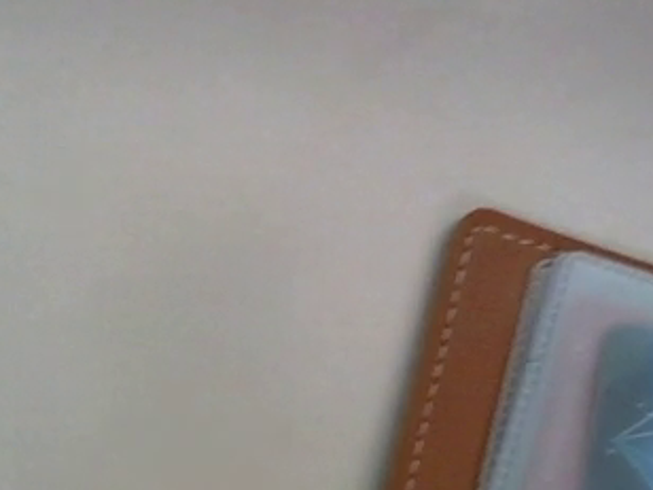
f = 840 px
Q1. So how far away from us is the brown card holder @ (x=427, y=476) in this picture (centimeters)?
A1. about 12.9cm

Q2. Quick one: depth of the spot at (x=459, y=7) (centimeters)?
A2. about 13.7cm

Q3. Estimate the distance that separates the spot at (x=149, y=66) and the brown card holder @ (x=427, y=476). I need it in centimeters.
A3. about 7.6cm

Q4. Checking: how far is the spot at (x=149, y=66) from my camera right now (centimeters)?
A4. about 12.8cm

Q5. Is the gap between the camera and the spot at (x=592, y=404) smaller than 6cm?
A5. nope

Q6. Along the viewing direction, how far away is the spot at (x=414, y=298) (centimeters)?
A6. about 13.1cm

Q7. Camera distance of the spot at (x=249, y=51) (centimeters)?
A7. about 13.1cm

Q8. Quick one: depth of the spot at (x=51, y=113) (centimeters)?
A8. about 12.5cm

